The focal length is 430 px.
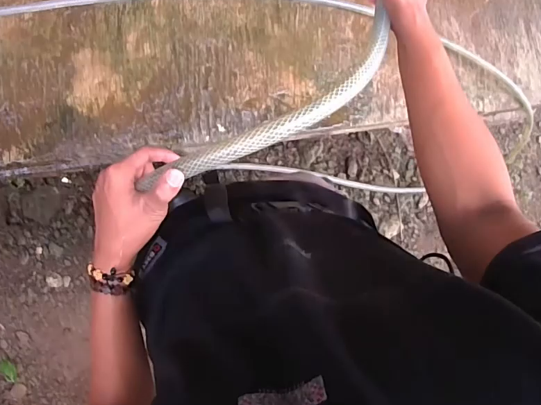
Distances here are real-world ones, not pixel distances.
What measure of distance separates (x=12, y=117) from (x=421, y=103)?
78.3 cm

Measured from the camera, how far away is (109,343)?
398 millimetres

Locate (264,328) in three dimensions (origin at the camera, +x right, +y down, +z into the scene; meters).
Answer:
(-0.004, 0.084, 0.274)

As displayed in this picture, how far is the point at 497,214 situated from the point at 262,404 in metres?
0.242

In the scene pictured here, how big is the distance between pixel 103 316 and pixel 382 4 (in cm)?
45.5

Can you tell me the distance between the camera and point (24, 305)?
1233 millimetres

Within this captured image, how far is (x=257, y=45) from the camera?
2.871 feet

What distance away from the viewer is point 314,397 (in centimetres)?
20.6

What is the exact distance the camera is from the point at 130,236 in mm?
405

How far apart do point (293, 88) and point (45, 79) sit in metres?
0.536

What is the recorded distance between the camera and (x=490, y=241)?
1.008 feet

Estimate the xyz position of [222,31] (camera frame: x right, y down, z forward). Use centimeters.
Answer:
(-10.5, -36.2, 85.7)

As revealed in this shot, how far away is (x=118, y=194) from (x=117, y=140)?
1.538 ft

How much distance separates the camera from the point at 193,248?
1.373ft

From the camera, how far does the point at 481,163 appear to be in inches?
14.04

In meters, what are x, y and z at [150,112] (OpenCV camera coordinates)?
(-0.246, -0.179, 0.837)

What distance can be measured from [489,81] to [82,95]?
102.2cm

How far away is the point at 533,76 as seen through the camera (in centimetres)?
105.9
